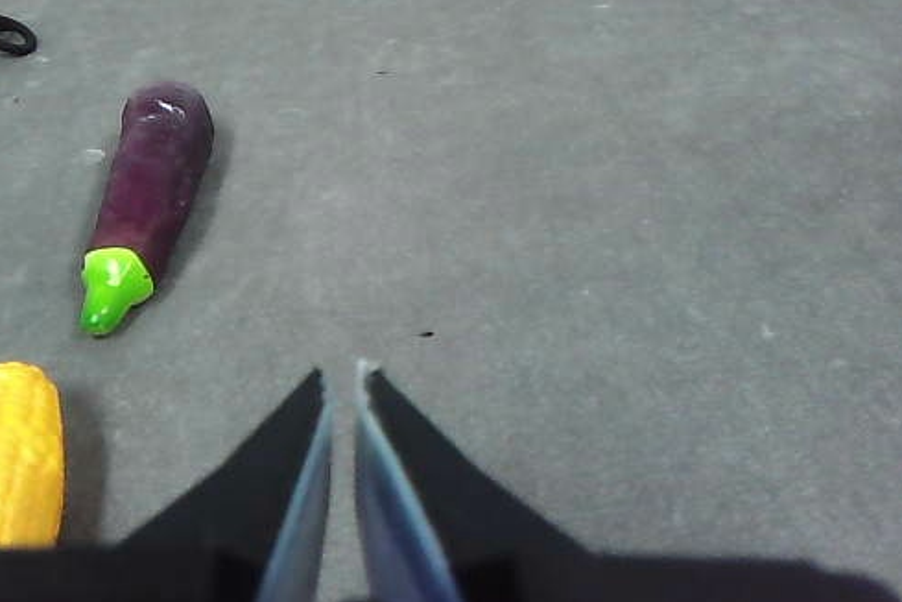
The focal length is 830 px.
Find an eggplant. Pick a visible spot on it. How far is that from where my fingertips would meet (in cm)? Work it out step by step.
Where the fingertips would meet: pixel (351, 386), depth ≈ 13.4 cm
Eggplant: pixel (166, 128), depth ≈ 38.1 cm
Forward = object depth - fingertip depth = 38.1 - 13.4 = 24.7 cm
Right of the fingertips ≈ -8.5 cm
Down from the fingertips ≈ -7.1 cm
Total distance = √(forward² + right² + down²) = √(24.7² + (-8.5)² + (-7.1)²) = 27.1 cm
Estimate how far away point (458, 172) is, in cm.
41.0
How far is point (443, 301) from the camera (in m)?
0.330
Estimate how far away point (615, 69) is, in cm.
49.9
